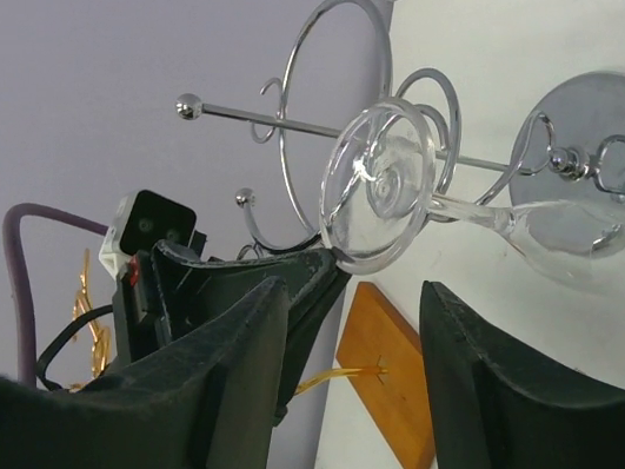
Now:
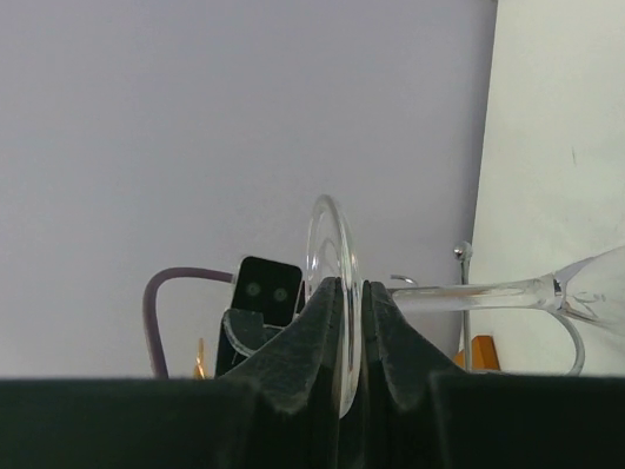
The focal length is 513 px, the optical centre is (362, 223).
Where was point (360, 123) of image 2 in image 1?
[257, 102]
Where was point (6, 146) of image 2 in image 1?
out of view
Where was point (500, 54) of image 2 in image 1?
[393, 52]
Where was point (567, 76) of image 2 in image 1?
[457, 75]
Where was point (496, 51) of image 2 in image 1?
[389, 49]
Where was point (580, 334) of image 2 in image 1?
hidden
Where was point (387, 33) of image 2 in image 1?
[289, 17]
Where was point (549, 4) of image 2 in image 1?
[442, 10]
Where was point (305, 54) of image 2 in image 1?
[205, 26]
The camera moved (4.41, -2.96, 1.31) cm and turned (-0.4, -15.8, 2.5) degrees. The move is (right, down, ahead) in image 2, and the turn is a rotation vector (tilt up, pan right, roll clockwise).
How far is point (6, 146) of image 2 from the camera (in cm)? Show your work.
In image 1: out of view, so can't triangulate
Estimated depth ≈ 56.5 cm
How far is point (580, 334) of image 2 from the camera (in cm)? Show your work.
In image 1: hidden, so can't triangulate
Estimated depth ≈ 46.4 cm
